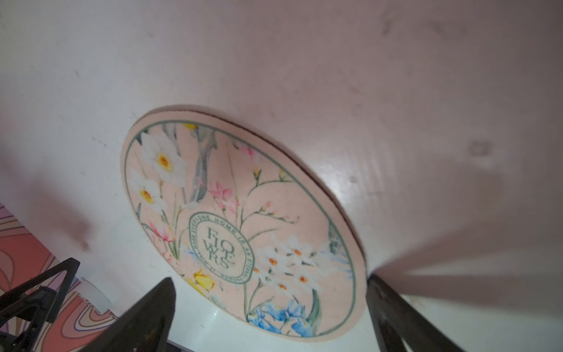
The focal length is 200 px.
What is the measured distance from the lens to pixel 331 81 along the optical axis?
6.5 centimetres

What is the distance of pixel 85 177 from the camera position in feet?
0.629

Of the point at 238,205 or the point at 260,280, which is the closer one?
the point at 238,205

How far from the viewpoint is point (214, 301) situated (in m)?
0.189

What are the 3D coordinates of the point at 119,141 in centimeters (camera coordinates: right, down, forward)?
(-10.6, -2.2, 13.5)

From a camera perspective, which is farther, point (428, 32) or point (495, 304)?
point (495, 304)

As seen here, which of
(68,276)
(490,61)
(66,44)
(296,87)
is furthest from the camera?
(68,276)

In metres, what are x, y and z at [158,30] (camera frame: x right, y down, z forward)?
(-0.049, -0.057, 0.084)

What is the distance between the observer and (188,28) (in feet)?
0.254

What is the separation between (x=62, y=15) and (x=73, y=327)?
797mm

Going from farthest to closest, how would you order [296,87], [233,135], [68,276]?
[68,276], [233,135], [296,87]

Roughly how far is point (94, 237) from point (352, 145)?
0.365 metres

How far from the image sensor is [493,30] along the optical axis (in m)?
0.046

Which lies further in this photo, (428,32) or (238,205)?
(238,205)

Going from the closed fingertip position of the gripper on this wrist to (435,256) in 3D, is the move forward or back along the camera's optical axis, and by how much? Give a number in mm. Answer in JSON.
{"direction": "back", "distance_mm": 18}

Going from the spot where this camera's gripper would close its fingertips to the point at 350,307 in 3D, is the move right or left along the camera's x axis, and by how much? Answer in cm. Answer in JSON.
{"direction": "right", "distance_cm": 4.2}

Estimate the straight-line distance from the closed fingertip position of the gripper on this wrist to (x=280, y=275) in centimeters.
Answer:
2.9

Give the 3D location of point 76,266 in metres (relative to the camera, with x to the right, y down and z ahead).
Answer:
(-0.292, 0.124, 0.290)

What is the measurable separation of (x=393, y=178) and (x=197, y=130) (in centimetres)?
8.9

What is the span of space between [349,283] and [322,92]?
0.292 feet

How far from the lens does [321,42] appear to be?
2.40 inches

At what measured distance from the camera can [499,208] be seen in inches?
2.38

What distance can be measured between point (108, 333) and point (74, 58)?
138mm

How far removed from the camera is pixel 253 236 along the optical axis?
4.58 inches

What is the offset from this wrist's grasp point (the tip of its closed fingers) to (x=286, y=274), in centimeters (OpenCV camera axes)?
(0.7, 0.5, 2.4)

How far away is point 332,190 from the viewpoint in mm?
83
